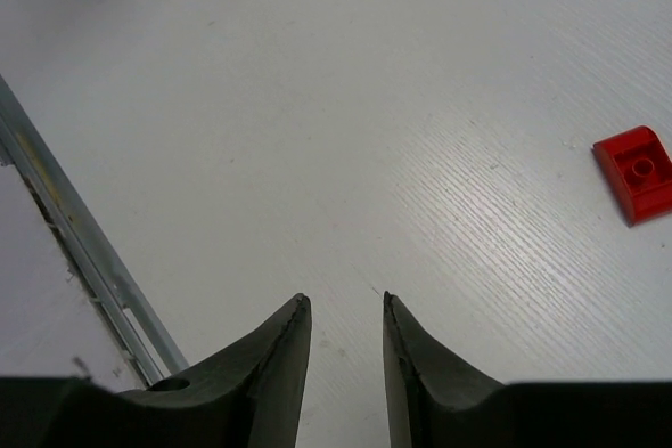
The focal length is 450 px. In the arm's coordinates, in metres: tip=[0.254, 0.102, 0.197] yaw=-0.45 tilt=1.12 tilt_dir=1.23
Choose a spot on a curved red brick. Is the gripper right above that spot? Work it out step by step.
Curved red brick: pixel (639, 174)
Where the gripper would land: (410, 331)
Error right in the image ≈ 0.155 m
Error up in the image ≈ 0.099 m
Image right, in the arm's axes = (cos(yaw), sin(yaw)) = (cos(-0.45), sin(-0.45)) = (0.900, -0.435)
Image up, in the arm's axes = (-sin(yaw), cos(yaw)) = (0.435, 0.900)
Move = error right · image right + error up · image up = 0.155 · (0.900, -0.435) + 0.099 · (0.435, 0.900) = (0.183, 0.022) m
Target = tip + move = (0.254, 0.102) + (0.183, 0.022) = (0.437, 0.124) m
Length of the move = √(0.183² + 0.022²) = 0.184 m
Lined up (within 0.02 m)? 0.184 ≥ 0.02, so no
